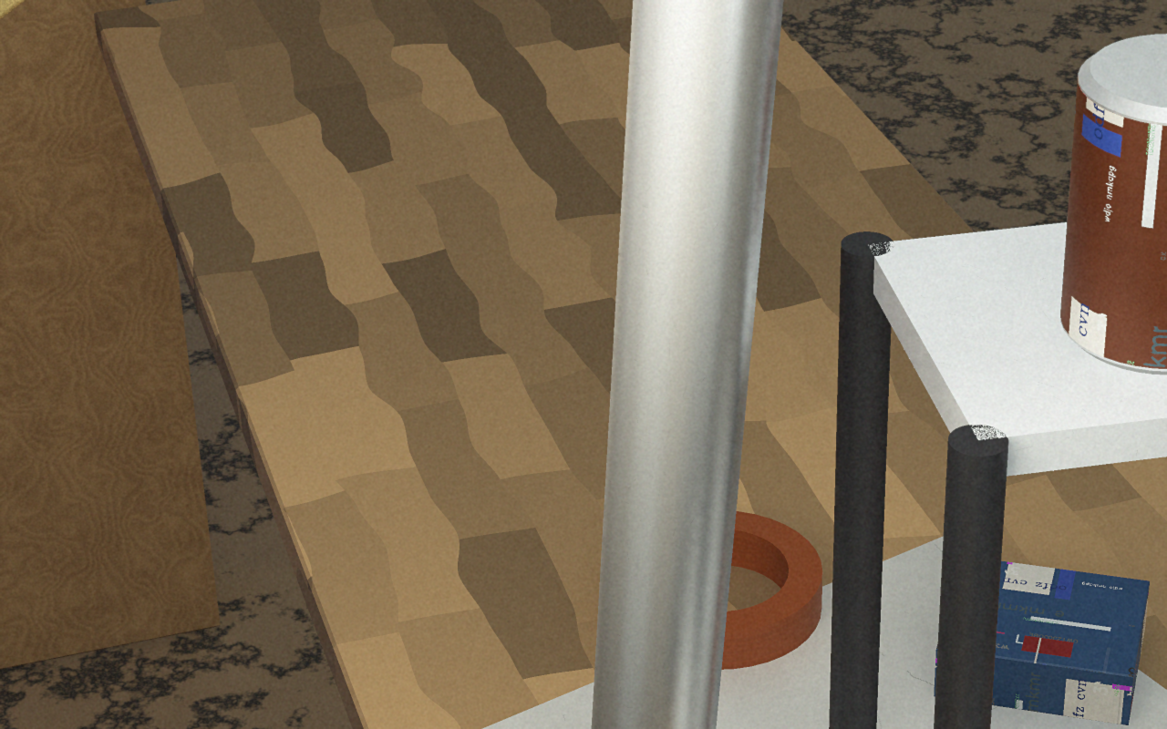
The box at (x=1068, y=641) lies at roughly 4.4 feet from the camera.
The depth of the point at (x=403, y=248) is 5.9 feet.
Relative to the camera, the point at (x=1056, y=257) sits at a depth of 3.6 feet.
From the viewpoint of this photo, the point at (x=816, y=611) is 4.6 feet away.
